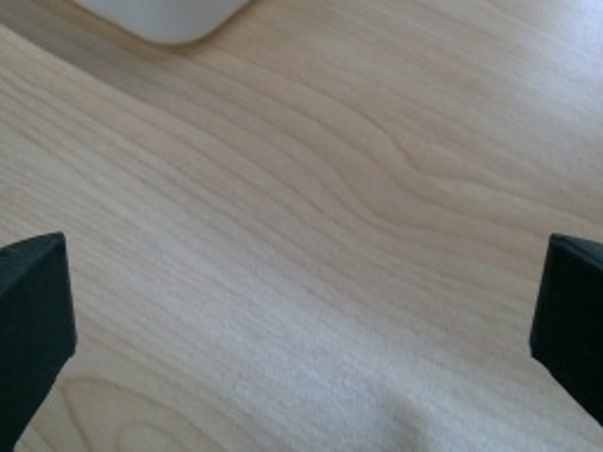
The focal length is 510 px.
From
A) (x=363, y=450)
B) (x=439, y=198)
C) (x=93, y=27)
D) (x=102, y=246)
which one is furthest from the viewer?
(x=93, y=27)

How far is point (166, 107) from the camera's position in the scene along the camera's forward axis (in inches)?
7.23

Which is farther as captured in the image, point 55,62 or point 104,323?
point 55,62

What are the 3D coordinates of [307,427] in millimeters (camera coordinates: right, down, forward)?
(1, 51, 130)

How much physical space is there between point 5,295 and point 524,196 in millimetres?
159

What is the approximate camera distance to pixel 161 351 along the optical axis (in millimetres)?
136

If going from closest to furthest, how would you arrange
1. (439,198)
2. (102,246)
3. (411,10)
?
(102,246) < (439,198) < (411,10)

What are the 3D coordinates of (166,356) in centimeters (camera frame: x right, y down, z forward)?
(-3.7, 3.5, 13.5)

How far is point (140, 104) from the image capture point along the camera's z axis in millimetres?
183

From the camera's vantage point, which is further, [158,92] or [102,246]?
[158,92]

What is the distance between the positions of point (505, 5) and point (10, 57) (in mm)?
210

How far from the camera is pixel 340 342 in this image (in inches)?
5.61

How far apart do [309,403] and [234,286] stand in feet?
0.128

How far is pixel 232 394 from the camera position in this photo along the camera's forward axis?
132 millimetres

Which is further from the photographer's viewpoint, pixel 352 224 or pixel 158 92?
pixel 158 92

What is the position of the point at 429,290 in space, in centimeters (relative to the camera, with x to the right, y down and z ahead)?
(3.7, 1.9, 15.4)

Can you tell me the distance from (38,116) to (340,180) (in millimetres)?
110

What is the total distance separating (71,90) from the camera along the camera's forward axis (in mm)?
184

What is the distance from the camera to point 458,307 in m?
0.152

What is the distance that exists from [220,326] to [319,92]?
0.098m

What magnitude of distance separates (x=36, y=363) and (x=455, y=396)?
0.105 meters

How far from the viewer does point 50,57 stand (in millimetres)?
192

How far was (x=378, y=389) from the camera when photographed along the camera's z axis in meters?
0.137
